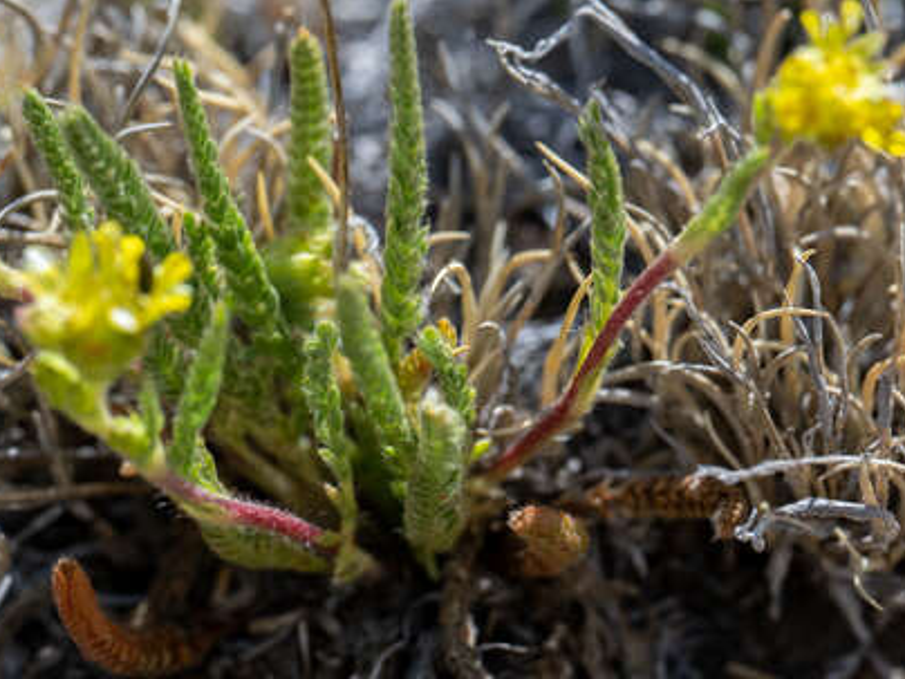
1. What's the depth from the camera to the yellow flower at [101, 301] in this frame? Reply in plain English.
It's 5.8in away.
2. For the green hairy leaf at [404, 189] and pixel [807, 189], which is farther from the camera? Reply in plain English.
Farther: pixel [807, 189]
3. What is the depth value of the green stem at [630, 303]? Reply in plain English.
It's about 6.5in away.
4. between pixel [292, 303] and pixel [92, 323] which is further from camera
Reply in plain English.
The more distant is pixel [292, 303].
